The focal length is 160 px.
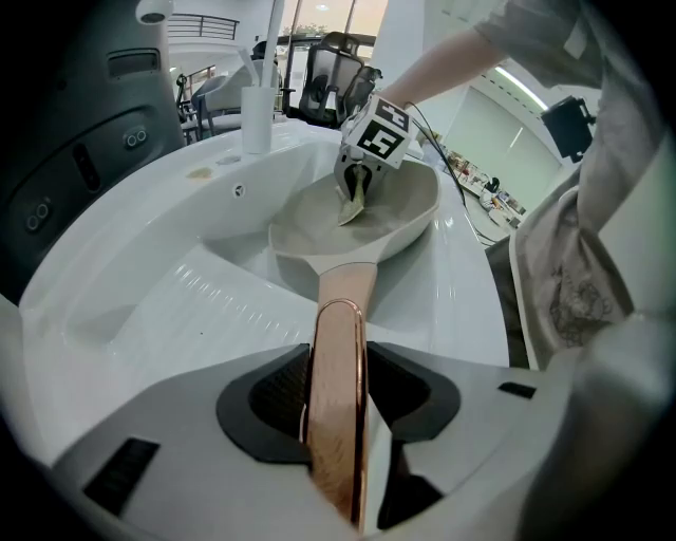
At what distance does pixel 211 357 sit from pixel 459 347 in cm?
19.4

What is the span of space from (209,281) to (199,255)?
0.171 ft

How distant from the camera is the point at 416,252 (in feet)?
0.599

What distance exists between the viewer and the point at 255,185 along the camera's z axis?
237mm

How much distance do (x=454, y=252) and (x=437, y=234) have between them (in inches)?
1.29

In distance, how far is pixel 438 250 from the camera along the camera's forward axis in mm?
162

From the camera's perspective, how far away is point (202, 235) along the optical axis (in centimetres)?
17.8

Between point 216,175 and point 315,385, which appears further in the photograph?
point 216,175

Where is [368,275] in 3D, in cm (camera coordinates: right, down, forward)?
(2.5, 0.6, 12.5)

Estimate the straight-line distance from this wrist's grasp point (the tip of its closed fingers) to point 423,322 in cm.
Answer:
6.8

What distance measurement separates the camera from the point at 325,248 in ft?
0.968

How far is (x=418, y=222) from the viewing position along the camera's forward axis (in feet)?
0.508

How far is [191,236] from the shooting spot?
163 millimetres

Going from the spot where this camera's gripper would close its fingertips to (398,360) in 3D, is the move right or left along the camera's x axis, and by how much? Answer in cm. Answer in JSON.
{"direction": "right", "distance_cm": 2.3}

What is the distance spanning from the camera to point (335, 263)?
0.147 m

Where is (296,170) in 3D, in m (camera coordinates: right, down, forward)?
(-0.089, -0.216, 0.317)

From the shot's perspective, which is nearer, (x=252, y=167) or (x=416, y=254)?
(x=416, y=254)

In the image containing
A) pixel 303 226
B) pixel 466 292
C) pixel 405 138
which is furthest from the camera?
pixel 303 226

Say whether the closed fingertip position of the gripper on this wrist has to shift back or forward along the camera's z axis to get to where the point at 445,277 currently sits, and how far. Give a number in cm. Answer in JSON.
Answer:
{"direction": "forward", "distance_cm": 3.1}

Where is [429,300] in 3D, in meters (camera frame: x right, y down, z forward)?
(0.085, 0.030, 0.133)

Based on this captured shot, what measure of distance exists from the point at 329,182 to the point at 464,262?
0.342m

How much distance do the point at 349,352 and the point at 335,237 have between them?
0.254 meters

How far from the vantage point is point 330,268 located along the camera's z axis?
143 mm

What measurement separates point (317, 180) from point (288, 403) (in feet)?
1.402

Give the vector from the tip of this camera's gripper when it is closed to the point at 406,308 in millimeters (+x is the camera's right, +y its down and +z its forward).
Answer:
(61, -14, 39)

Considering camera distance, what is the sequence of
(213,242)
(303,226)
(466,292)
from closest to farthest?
(466,292) < (213,242) < (303,226)

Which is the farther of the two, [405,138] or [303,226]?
[303,226]
